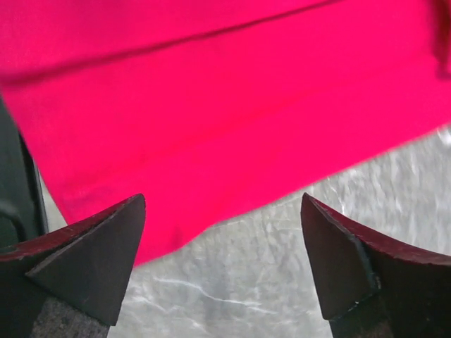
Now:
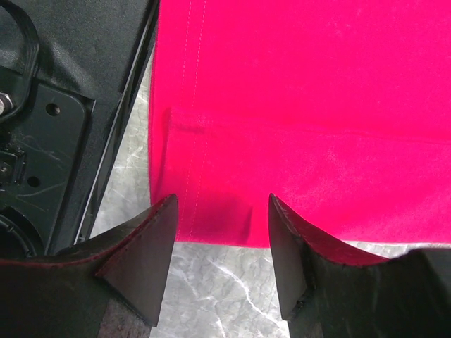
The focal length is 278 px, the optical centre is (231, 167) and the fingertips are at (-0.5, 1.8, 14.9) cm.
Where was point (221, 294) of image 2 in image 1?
[182, 300]
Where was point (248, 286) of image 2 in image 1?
[198, 284]
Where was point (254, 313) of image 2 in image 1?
[218, 304]
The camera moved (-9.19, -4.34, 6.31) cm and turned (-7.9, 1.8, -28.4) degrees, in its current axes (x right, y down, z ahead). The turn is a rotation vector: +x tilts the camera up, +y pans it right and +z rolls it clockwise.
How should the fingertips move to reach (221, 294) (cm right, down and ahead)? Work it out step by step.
Same point in image 1: (182, 300)
Lens distortion: small
Corrected for the turn = (182, 300) rotated by (7.9, -1.8, 28.4) degrees = (129, 219)
Parallax in x = 129 − 221 = -92 px
Pixels from centre = 129 − 231 = -102 px
Depth = (focal length × move right − pixels from centre × move ahead) / parallax = (278 × (-9.19) − (-102) × 6.31) / (-92) = (-2554.82 − (-643.62)) / (-92) = -1911.2 / (-92) = 20.8 cm
Right of the camera = (x − centre x) × depth / focal length = (221 − 231) × 20.8 / 278 = -0.7 cm
Down from the camera = (y − centre y) × depth / focal length = (294 − 167) × 20.8 / 278 = 9.5 cm
From the fingertips = (right, down, depth) − fingertips = (-0.7, 9.5, 20.8) − (-0.5, 1.8, 14.9) = (-0.2, 7.7, 5.9) cm
Would the fingertips close on that exact spot? no
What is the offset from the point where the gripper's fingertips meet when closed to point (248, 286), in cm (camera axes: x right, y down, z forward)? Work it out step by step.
Same point in image 1: (198, 284)
Lens distortion: small
Corrected for the turn = (198, 284) rotated by (7.9, -1.8, 28.4) degrees = (150, 213)
Parallax in x = 150 − 248 = -98 px
Pixels from centre = 150 − 231 = -81 px
Depth = (focal length × move right − pixels from centre × move ahead) / parallax = (278 × (-9.19) − (-81) × 6.31) / (-98) = (-2554.82 − (-511.11)) / (-98) = -2043.71 / (-98) = 20.9 cm
Right of the camera = (x − centre x) × depth / focal length = (248 − 231) × 20.9 / 278 = 1.3 cm
Down from the camera = (y − centre y) × depth / focal length = (286 − 167) × 20.9 / 278 = 8.9 cm
From the fingertips = (right, down, depth) − fingertips = (1.3, 8.9, 20.9) − (-0.5, 1.8, 14.9) = (1.8, 7.1, 6.0) cm
Would the fingertips close on that exact spot? no
